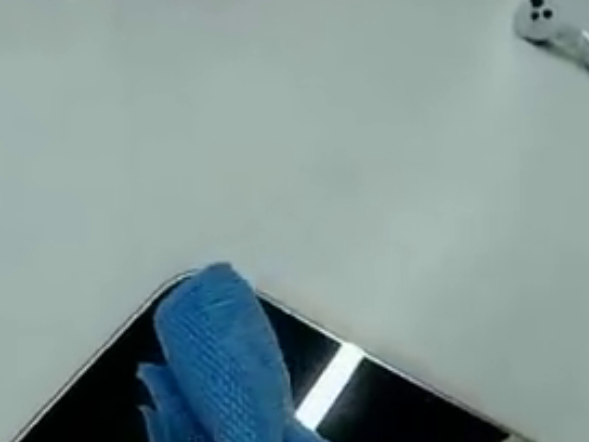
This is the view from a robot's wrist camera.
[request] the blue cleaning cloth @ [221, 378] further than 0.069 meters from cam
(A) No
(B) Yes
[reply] B
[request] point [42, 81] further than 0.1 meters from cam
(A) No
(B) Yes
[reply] B
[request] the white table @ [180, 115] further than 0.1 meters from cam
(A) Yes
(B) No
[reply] A
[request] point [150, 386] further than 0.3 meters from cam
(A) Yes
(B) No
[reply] B
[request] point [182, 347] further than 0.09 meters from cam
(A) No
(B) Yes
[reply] B
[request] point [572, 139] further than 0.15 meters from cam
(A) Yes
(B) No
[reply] A
